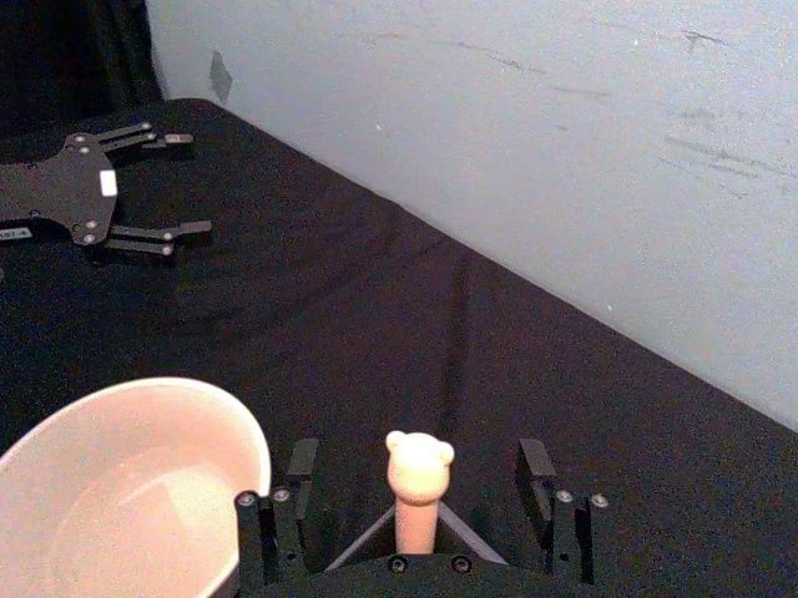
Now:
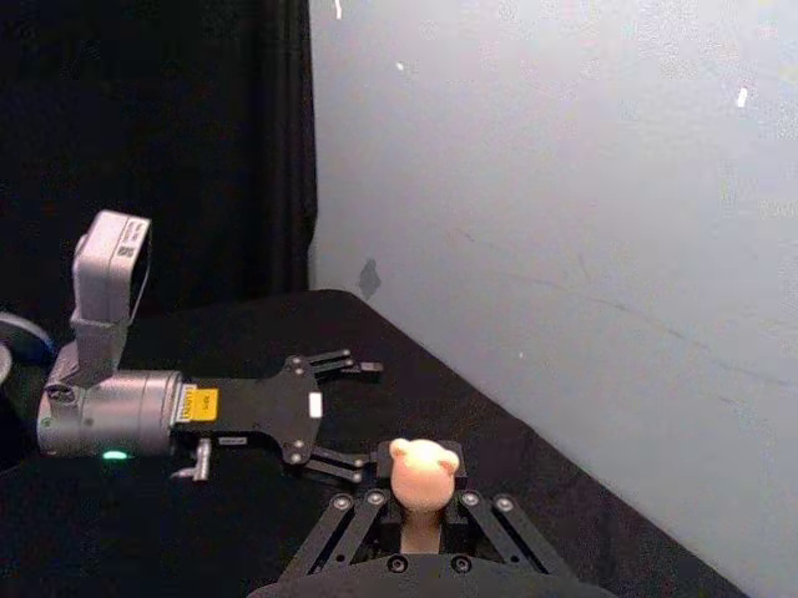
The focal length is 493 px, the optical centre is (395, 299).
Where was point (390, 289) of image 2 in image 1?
[242, 83]
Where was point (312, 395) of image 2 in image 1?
[103, 173]
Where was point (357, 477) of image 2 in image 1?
[166, 250]
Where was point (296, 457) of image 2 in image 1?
[89, 238]
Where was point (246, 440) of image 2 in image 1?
[29, 231]
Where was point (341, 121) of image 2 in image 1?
out of view
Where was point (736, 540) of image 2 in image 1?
[573, 266]
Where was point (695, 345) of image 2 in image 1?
[533, 73]
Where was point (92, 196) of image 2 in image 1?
out of view
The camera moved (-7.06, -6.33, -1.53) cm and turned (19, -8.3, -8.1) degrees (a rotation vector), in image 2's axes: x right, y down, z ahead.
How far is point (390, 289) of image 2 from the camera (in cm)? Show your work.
In image 1: (242, 83)
Lens distortion: small
Corrected for the turn = (242, 83) rotated by (-19, 8.3, 8.1) degrees = (344, 250)
Disparity in x = 344 - 390 = -46 px
Pixels from centre = 344 - 395 = -51 px
Depth = (focal length * move right - pixels from centre * move ahead) / disparity = (493 * (-7.06) - (-51) * (-1.53)) / (-46) = (-3480.58 - 78.03) / (-46) = -3558.61 / (-46) = 77.4 cm
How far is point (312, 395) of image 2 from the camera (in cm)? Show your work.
In image 1: (103, 173)
Lens distortion: small
Corrected for the turn = (103, 173) rotated by (-19, 8.3, 8.1) degrees = (209, 311)
Disparity in x = 209 - 312 = -103 px
Pixels from centre = 209 - 395 = -186 px
Depth = (focal length * move right - pixels from centre * move ahead) / disparity = (493 * (-7.06) - (-186) * (-1.53)) / (-103) = (-3480.58 - 284.58) / (-103) = -3765.16 / (-103) = 36.6 cm
